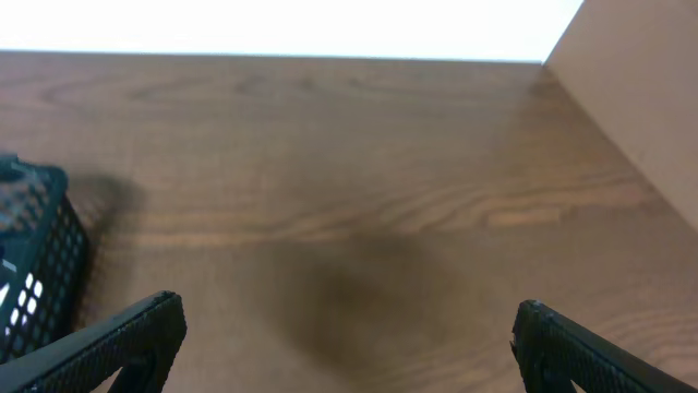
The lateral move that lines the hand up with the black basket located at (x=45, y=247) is 22.0 centimeters to the left.
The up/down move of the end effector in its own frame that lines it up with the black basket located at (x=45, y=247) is 7.0 centimeters down.
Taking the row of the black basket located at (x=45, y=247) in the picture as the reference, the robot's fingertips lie below it.
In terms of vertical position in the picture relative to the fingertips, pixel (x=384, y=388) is further down.
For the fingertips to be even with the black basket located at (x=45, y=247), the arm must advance 14.3 centimeters.
